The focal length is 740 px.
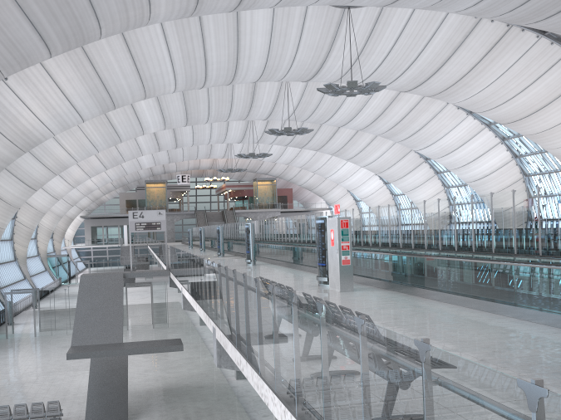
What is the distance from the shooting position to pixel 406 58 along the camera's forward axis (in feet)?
156

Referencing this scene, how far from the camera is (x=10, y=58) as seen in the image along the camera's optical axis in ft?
94.3

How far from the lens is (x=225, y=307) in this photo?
11039mm

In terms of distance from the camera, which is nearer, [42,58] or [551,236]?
[551,236]

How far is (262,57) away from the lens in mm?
46464

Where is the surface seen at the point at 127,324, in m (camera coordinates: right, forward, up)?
(-10.41, 51.08, -7.83)

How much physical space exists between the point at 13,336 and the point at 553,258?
44731mm

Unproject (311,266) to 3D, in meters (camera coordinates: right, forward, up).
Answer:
(1.10, 26.09, -2.02)

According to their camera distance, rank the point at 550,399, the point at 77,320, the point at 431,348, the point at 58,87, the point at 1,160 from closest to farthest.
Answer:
1. the point at 550,399
2. the point at 431,348
3. the point at 77,320
4. the point at 58,87
5. the point at 1,160

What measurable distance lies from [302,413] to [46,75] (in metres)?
39.3

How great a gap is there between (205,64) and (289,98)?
1955 cm

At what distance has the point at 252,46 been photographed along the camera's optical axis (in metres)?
45.0

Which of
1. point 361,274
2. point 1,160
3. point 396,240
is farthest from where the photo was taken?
point 1,160

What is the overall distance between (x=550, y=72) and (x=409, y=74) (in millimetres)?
9273

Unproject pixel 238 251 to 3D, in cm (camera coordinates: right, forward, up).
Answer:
(-253, 4545, -253)

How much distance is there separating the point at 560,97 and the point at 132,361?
32.7 metres

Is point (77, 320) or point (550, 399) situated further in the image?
point (77, 320)

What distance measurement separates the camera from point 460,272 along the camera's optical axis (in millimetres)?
13890

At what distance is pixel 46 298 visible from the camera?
165 feet

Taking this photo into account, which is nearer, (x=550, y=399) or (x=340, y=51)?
(x=550, y=399)

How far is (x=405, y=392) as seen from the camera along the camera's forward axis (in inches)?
138

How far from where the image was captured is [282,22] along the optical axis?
43.5 metres

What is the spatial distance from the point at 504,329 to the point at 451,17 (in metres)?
36.9
